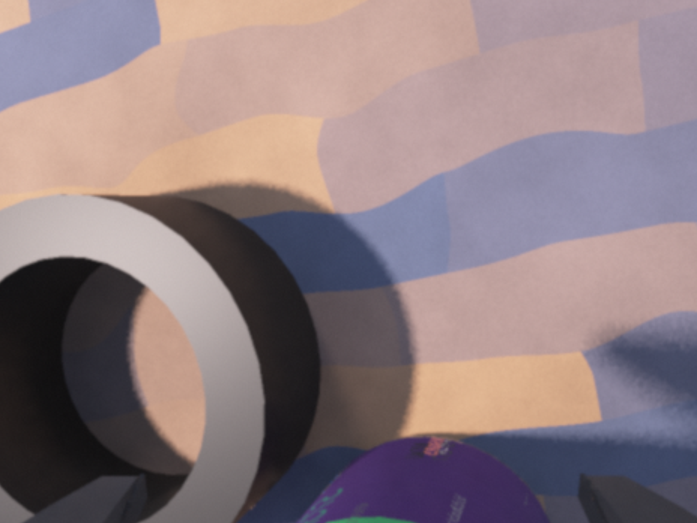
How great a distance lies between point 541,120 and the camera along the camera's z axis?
221 mm

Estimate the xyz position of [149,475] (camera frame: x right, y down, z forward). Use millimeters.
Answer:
(-66, 71, 258)

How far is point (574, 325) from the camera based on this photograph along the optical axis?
22.2 centimetres

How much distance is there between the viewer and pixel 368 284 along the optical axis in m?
0.237

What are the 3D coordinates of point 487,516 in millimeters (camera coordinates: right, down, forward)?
(33, 61, 186)

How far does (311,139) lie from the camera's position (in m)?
0.238

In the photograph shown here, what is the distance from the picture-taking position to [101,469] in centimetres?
25.3

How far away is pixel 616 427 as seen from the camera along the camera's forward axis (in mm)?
221

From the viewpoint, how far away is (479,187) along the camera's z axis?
0.226 m

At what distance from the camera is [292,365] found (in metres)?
0.218

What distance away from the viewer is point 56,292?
0.822ft
